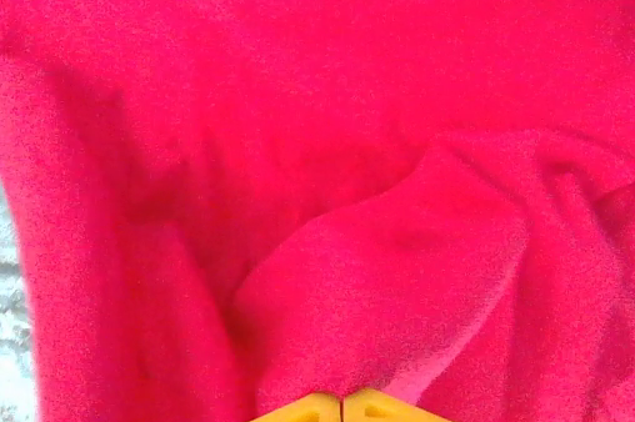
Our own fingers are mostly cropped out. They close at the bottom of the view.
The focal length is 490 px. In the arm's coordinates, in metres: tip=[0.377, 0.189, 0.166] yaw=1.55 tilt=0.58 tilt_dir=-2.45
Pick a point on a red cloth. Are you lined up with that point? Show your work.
Red cloth: pixel (339, 162)
Spot straight below the gripper: (434, 326)
Offset right in the picture ~ -0.055 m
Offset up in the picture ~ 0.065 m
Picture right, in the arm's axes = (cos(yaw), sin(yaw)) = (cos(1.55), sin(1.55)) = (0.021, 1.000)
Picture up, in the arm's axes = (-sin(yaw), cos(yaw)) = (-1.000, 0.021)
Move = offset right * picture right + offset up * picture up = -0.055 * (0.021, 1.000) + 0.065 * (-1.000, 0.021) = (-0.066, -0.054) m
Goal = tip + move = (0.377, 0.189) + (-0.066, -0.054) = (0.311, 0.135) m
Distance to move = sqrt((-0.066)**2 + (-0.054)**2) = 0.085 m
Lined up (within 0.02 m)? 0.085 >= 0.02, so no
